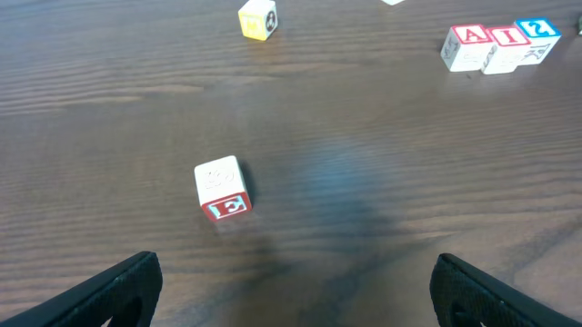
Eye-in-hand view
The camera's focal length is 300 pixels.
The sideways correction needed to align the end effector with the cube located at (261, 19) is 0.033 metres left.
Aligning the TCP with the block located at (223, 194) requires a shift to the left.
Viewed through the wrist-mounted camera, the cube located at (261, 19) is displaced vertically from the gripper's boresight by 0.072 metres up.
